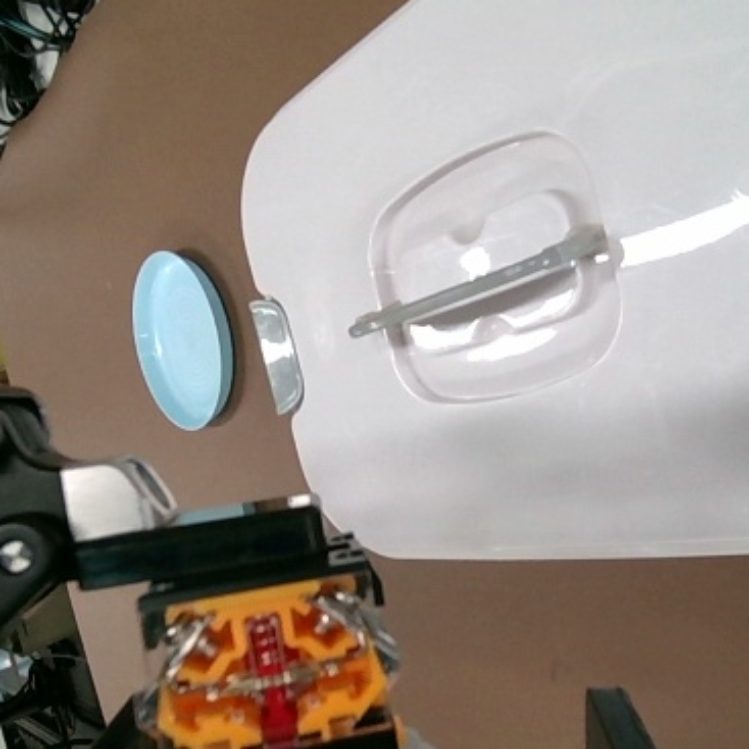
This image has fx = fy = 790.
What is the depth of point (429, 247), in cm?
34.3
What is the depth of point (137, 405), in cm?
96.1
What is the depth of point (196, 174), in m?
0.754
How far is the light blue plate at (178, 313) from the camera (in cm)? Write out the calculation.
Real span ≈ 18.2 cm
Edges: (169, 252), (198, 427)
Apparent span = √((198 − 169)² + (427 − 252)²) = 177 px
Depth = focal length × real span / apparent span = 790 × 18.2 / 177 = 81.2 cm
